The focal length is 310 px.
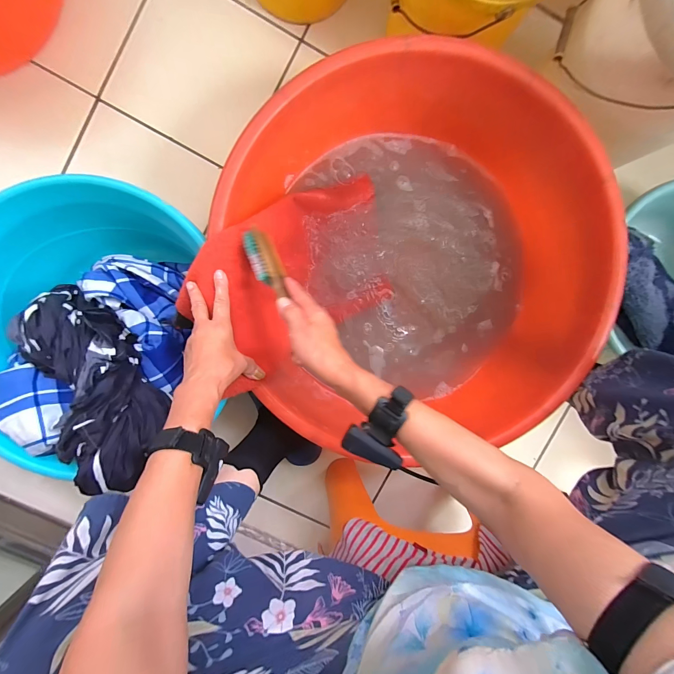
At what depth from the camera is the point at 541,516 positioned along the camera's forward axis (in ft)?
0.820

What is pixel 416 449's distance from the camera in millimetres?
324

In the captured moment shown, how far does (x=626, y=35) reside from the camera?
410 mm

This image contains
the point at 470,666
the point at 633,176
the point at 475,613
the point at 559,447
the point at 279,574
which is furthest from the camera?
the point at 633,176

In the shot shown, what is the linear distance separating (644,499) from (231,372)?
485 mm

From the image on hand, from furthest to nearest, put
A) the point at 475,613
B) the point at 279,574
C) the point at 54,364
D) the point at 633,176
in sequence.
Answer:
the point at 633,176 → the point at 54,364 → the point at 279,574 → the point at 475,613

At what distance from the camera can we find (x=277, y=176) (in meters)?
0.549

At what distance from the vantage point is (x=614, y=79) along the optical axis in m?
0.434

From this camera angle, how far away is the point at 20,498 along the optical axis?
707mm

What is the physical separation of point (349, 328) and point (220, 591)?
44.9cm

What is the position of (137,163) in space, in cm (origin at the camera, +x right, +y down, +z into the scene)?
(-41.5, -36.3, 63.5)

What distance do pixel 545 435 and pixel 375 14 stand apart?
0.987 metres

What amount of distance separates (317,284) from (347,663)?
1.761 feet

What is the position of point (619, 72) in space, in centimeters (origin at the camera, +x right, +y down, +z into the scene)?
(39.6, -37.1, 42.7)

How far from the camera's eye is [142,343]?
524 mm

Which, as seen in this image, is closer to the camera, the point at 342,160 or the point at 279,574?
the point at 279,574

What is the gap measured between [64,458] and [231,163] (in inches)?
20.47

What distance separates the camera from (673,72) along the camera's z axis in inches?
14.56

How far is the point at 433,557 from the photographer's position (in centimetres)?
45.1

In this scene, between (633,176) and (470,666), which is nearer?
(470,666)

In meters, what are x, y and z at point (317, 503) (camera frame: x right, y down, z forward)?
(-0.045, 0.385, 0.727)

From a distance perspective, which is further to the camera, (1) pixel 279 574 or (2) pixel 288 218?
(2) pixel 288 218

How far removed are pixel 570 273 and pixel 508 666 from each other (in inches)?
22.53
